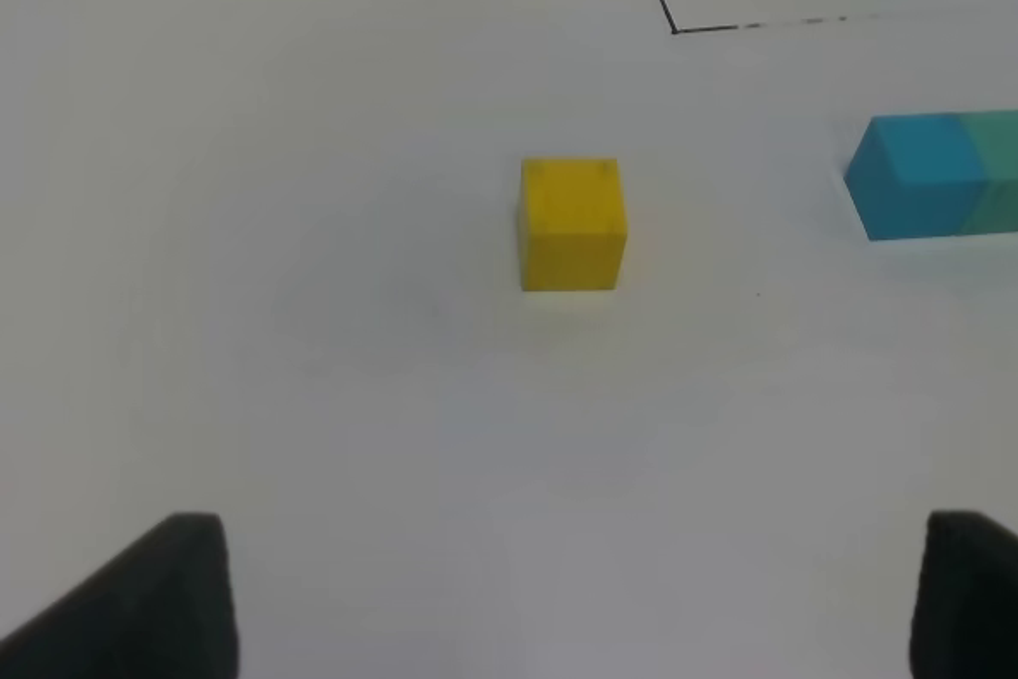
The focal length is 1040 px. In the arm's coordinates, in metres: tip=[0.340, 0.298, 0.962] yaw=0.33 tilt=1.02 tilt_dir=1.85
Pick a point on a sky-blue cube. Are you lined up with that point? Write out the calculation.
Sky-blue cube: pixel (916, 175)
Where the gripper would land, going straight down: below the image
Error right in the image ≈ 0.170 m
Error up in the image ≈ 0.252 m
Image right, in the arm's axes = (cos(yaw), sin(yaw)) = (cos(0.33), sin(0.33)) = (0.946, 0.324)
Image up, in the arm's axes = (-sin(yaw), cos(yaw)) = (-0.324, 0.946)
Move = error right × image right + error up × image up = 0.170 × (0.946, 0.324) + 0.252 × (-0.324, 0.946) = (0.079, 0.293) m
Goal = tip + move = (0.340, 0.298) + (0.079, 0.293) = (0.419, 0.591) m
Length of the move = √(0.079² + 0.293²) = 0.303 m
Lined up (within 0.02 m)? 0.303 ≥ 0.02, so no
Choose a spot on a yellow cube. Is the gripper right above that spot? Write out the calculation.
Yellow cube: pixel (573, 225)
Where the gripper would land, going straight down: below the image
Error right in the image ≈ 0.021 m
Error up in the image ≈ 0.213 m
Image right, in the arm's axes = (cos(yaw), sin(yaw)) = (cos(0.33), sin(0.33)) = (0.946, 0.324)
Image up, in the arm's axes = (-sin(yaw), cos(yaw)) = (-0.324, 0.946)
Move = error right × image right + error up × image up = 0.021 × (0.946, 0.324) + 0.213 × (-0.324, 0.946) = (-0.049, 0.208) m
Goal = tip + move = (0.340, 0.298) + (-0.049, 0.208) = (0.291, 0.506) m
Length of the move = √((-0.049)² + 0.208²) = 0.214 m
Lined up (within 0.02 m)? 0.214 ≥ 0.02, so no
